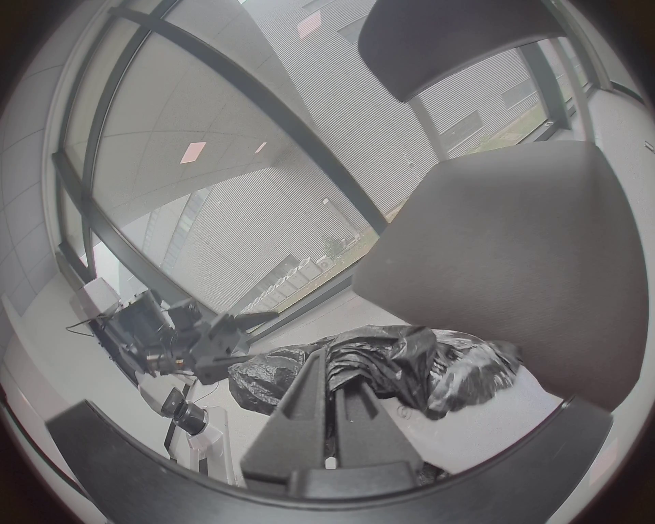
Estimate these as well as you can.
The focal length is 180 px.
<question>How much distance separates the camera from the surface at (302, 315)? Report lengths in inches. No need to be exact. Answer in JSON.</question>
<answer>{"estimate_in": 44}</answer>
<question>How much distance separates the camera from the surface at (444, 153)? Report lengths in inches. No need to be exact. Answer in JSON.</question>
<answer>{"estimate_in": 26}</answer>
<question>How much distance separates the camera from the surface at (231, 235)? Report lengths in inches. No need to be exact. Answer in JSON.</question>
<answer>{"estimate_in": 37}</answer>
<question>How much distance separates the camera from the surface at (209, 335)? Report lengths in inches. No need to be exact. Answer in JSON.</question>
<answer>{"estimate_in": 7}</answer>
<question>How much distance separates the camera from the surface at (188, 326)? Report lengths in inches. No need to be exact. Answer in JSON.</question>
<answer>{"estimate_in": 7}</answer>
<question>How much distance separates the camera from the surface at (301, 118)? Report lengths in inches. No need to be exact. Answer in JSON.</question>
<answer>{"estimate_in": 20}</answer>
